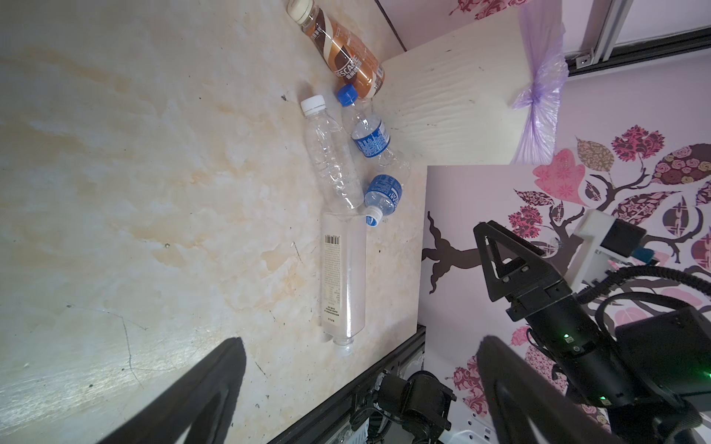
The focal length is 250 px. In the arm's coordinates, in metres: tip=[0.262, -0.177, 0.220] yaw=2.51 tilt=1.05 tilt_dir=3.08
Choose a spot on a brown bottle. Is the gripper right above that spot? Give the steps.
Brown bottle: pixel (351, 60)
Going straight down, the gripper lands at: (151, 279)
Gap right in the image ~ 0.213 m
Gap up in the image ~ 0.261 m
Image right, in the arm's axes = (cos(yaw), sin(yaw)) = (cos(2.51), sin(2.51)) = (-0.807, 0.590)
Image up, in the arm's axes = (-sin(yaw), cos(yaw)) = (-0.590, -0.807)
Move = gap right * image right + gap up * image up = 0.213 * (-0.807, 0.590) + 0.261 * (-0.590, -0.807) = (-0.326, -0.085) m
Goal = tip + move = (0.262, -0.177) + (-0.326, -0.085) = (-0.064, -0.262) m
Distance to move = sqrt((-0.326)**2 + (-0.085)**2) = 0.337 m
Lined up (within 0.02 m)? 0.337 >= 0.02, so no
